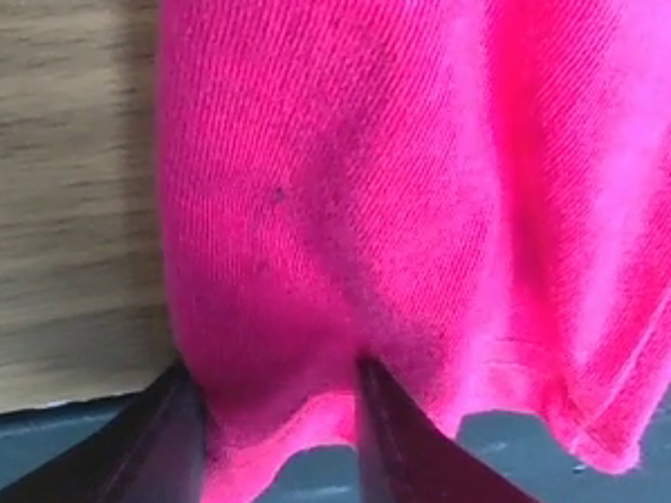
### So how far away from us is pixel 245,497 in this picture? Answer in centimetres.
16.2 centimetres

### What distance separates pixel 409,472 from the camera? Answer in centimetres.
9.5 centimetres

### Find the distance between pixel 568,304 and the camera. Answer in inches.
5.6 inches

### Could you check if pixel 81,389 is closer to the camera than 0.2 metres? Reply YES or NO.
YES

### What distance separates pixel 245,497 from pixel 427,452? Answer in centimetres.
7.1 centimetres

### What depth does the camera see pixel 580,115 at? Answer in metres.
0.114 metres

